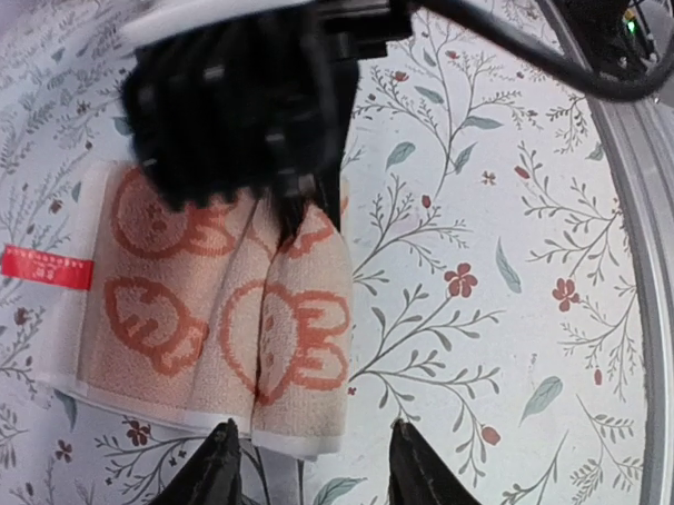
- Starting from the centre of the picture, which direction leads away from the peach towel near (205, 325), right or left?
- Right.
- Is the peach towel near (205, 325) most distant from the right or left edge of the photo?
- Right.
